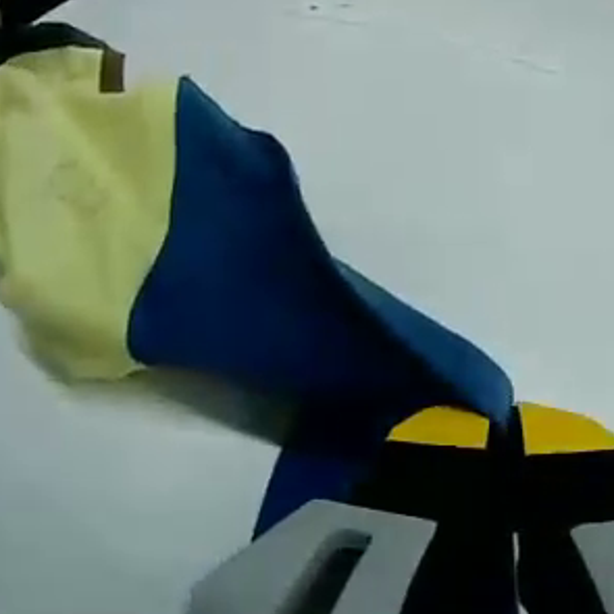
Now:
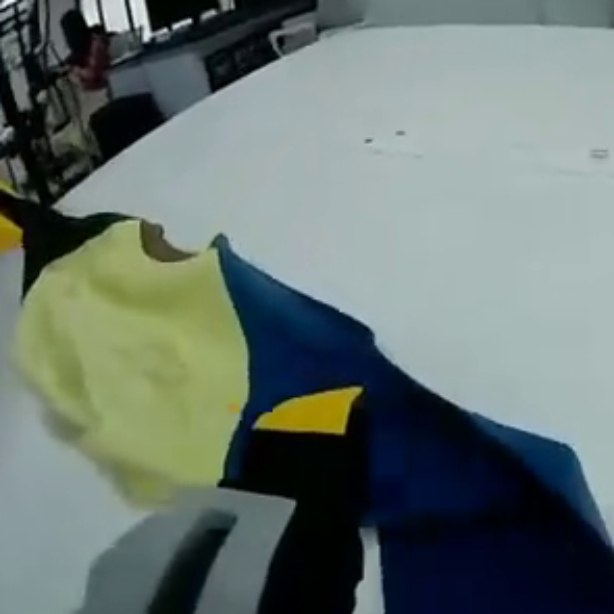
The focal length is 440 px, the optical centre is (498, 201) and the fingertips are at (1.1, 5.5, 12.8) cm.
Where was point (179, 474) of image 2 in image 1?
[89, 314]
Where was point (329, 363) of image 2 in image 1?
[260, 206]
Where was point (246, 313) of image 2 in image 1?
[188, 151]
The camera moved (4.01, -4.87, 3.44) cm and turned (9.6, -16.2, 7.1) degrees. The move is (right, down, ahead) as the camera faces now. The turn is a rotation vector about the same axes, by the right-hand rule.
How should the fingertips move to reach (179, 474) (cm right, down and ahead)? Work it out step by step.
In image 1: (89, 314)
Lens distortion: too large to triangulate
Estimated depth ≈ 14.0 cm
Right of the camera ≈ -15.6 cm
Down from the camera ≈ 13.4 cm
From the fingertips = (right, down, depth) - fingertips = (-15.6, 13.4, 14.0) - (1.1, 5.5, 12.8) = (-16.7, 7.9, 1.2) cm
If I closed now, would that point be between the fingertips? no
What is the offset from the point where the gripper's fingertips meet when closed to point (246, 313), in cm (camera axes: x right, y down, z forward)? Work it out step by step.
In image 1: (188, 151)
Lens distortion: too large to triangulate
Estimated depth ≈ 21.7 cm
Right of the camera ≈ -14.5 cm
Down from the camera ≈ 6.4 cm
From the fingertips = (right, down, depth) - fingertips = (-14.5, 6.4, 21.7) - (1.1, 5.5, 12.8) = (-15.6, 0.9, 8.9) cm
If I closed now, would that point be between the fingertips? no
